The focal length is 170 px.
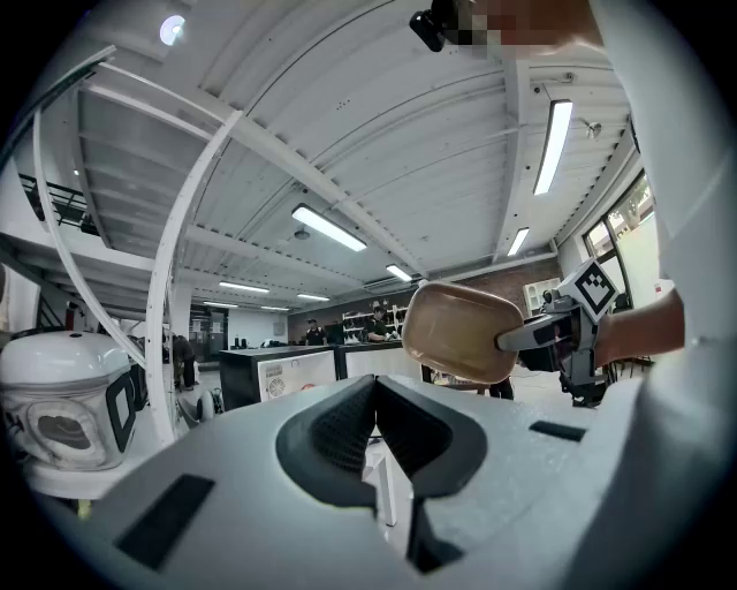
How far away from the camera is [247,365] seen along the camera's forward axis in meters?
0.454

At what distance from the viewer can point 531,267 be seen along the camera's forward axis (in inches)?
145.53

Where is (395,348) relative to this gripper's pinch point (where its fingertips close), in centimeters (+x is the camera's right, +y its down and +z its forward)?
(10.5, 20.3, 65.2)

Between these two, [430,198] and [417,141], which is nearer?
[417,141]

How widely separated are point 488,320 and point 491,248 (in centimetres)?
451.4

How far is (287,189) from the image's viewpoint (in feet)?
5.597

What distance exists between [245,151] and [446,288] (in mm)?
2004

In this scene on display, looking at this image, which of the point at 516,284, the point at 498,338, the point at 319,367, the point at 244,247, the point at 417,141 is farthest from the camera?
the point at 516,284

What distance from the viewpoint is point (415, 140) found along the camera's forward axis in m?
1.278

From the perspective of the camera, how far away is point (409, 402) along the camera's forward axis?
0.242ft

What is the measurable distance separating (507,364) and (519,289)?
5.211 m

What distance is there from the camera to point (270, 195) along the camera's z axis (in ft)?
5.678

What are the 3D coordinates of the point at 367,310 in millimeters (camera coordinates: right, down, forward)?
(-77, 551, 5151)

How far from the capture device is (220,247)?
2.220 m

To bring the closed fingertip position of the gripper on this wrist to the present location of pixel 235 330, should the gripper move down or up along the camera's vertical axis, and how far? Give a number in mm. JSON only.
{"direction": "down", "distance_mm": 1047}

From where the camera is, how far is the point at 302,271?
12.563ft

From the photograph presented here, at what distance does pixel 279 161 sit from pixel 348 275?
3691mm

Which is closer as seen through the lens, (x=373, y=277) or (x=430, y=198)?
(x=430, y=198)

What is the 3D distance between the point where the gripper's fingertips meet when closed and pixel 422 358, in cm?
16.5

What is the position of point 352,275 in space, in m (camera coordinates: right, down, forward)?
(-0.492, -0.453, 4.835)

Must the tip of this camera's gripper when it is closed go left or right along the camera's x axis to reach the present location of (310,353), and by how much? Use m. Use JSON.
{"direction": "left", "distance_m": 0.256}

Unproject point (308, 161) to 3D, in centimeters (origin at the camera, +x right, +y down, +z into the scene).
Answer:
(-60.4, -126.2, 140.0)

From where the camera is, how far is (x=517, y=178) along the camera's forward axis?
1389 mm

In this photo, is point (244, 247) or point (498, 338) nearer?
point (498, 338)

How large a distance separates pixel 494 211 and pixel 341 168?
2.420 metres

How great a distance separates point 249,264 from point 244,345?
8.244ft

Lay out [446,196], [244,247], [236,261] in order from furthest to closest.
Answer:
[236,261]
[244,247]
[446,196]
